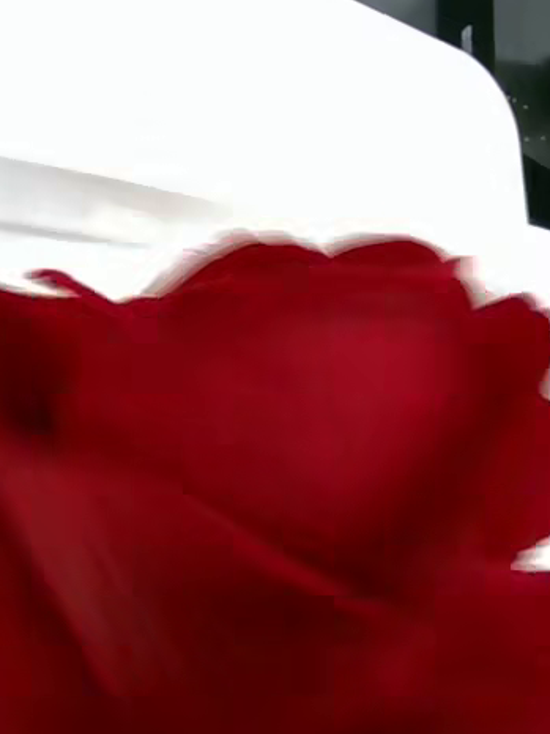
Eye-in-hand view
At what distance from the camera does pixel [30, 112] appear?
Approximately 241mm.

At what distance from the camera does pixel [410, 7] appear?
Approximately 1560mm.

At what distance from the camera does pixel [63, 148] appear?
Approximately 245mm.

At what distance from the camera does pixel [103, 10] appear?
Approximately 264mm.

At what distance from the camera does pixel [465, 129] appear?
Approximately 377mm.

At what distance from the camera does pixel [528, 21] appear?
Approximately 1464mm.

